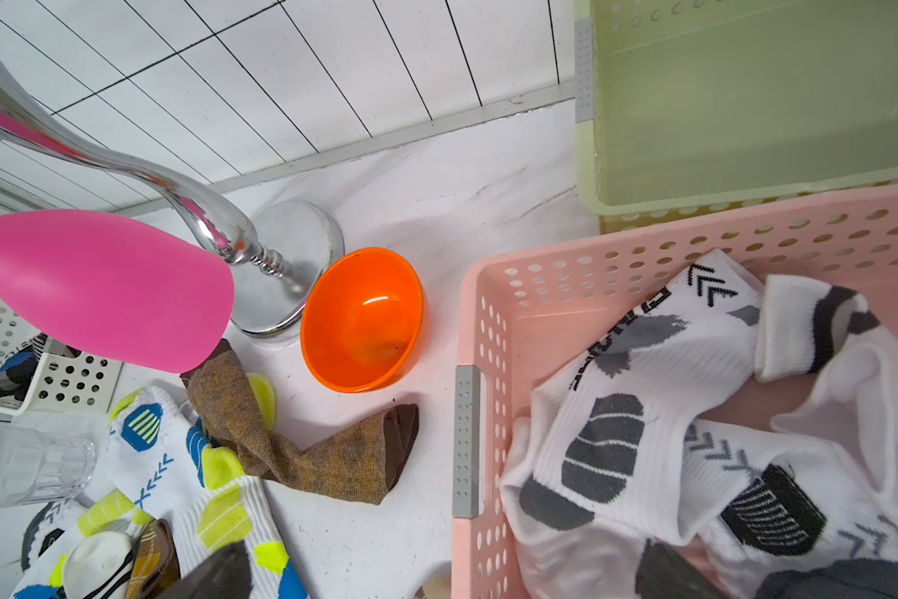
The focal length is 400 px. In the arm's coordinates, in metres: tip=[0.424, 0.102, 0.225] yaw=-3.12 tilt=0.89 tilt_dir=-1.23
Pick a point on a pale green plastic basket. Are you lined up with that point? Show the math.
Pale green plastic basket: at (813, 76)
Spot straight below the gripper: (546, 530)
Gap right in the picture ≈ 0.211 m
Gap up in the picture ≈ 0.282 m
Picture right, in the arm's axes = (cos(yaw), sin(yaw)) = (cos(-3.12), sin(-3.12)) = (-1.000, -0.022)
Picture up, in the arm's axes = (-sin(yaw), cos(yaw)) = (0.022, -1.000)
Move = gap right × picture right + gap up × picture up = 0.211 × (-1.000, -0.022) + 0.282 × (0.022, -1.000) = (-0.205, -0.287) m
New position = tip + move = (0.424, 0.102) + (-0.205, -0.287) = (0.219, -0.185) m
Length of the move = √((-0.205)² + (-0.287)²) = 0.353 m
Lined up (within 0.02 m)? 0.353 ≥ 0.02, so no
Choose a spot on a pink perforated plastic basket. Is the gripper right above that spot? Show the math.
Pink perforated plastic basket: at (505, 279)
Spot straight below the gripper: (546, 530)
Gap right in the picture ≈ -0.009 m
Gap up in the picture ≈ 0.145 m
Picture right, in the arm's axes = (cos(yaw), sin(yaw)) = (cos(-3.12), sin(-3.12)) = (-1.000, -0.022)
Picture up, in the arm's axes = (-sin(yaw), cos(yaw)) = (0.022, -1.000)
Move = gap right × picture right + gap up × picture up = -0.009 × (-1.000, -0.022) + 0.145 × (0.022, -1.000) = (0.012, -0.145) m
New position = tip + move = (0.424, 0.102) + (0.012, -0.145) = (0.436, -0.043) m
Length of the move = √(0.012² + (-0.145)²) = 0.145 m
Lined up (within 0.02 m)? 0.145 ≥ 0.02, so no
